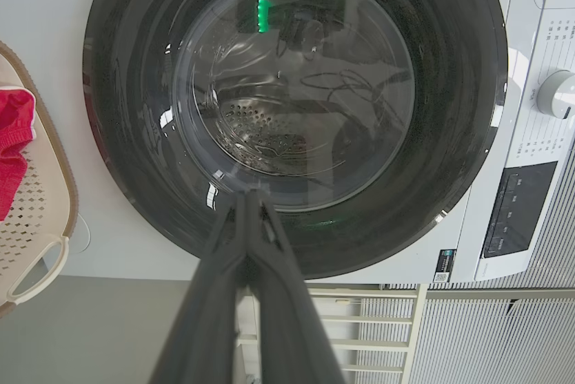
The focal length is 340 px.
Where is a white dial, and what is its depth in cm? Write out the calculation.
Position in the image: (565, 90)
Endpoints: (555, 117), (570, 72)
Size in pixels = sqrt((570 - 555)^2 + (117 - 72)^2) = 47 px
Real size: about 5.8 cm
Depth = focal length * real size / size in pixels = 340 * 5.8 / 47 = 42.0 cm
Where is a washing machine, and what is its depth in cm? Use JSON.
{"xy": [326, 52], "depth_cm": 43.2}
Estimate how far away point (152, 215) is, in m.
0.474
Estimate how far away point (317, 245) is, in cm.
47.4
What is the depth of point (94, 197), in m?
0.532
